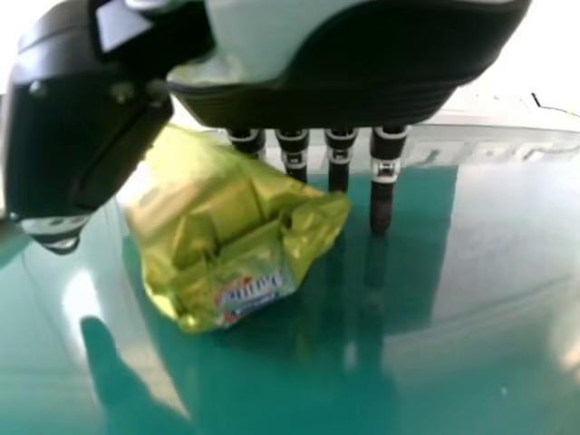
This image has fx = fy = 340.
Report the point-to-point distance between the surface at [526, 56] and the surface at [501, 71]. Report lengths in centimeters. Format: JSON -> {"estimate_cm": 9.9}
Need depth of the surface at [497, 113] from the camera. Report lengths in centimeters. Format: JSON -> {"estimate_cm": 60.2}
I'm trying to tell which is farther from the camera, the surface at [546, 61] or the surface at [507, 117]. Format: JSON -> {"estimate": "surface at [546, 61]"}
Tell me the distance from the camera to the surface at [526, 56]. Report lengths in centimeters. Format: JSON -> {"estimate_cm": 68.3}
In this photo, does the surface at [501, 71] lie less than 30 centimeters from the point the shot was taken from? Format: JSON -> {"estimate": false}
